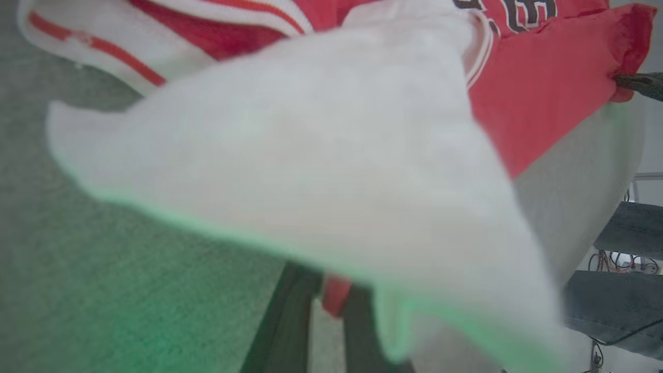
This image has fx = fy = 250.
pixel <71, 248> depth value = 8.6 centimeters
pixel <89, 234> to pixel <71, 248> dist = 0.7 centimeters
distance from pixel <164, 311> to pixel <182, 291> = 1.0 centimeters
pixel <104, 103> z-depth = 9.6 centimeters
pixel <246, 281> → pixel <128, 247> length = 4.7 centimeters
